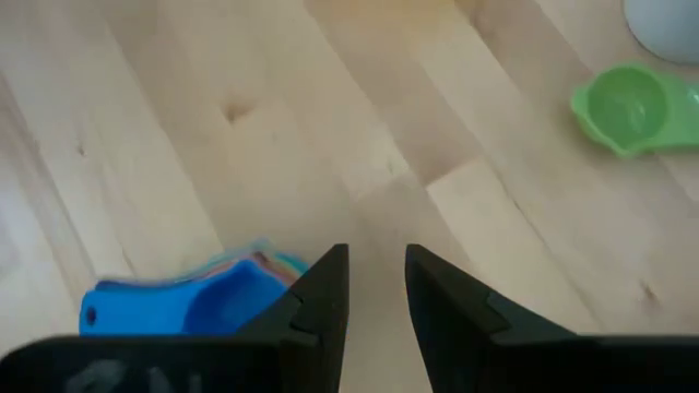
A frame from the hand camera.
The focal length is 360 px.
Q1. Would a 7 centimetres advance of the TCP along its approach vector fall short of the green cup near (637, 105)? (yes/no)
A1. Yes

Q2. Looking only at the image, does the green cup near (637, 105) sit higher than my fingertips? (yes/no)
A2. Yes

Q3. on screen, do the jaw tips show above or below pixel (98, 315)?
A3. Above

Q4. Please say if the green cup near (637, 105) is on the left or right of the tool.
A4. Right

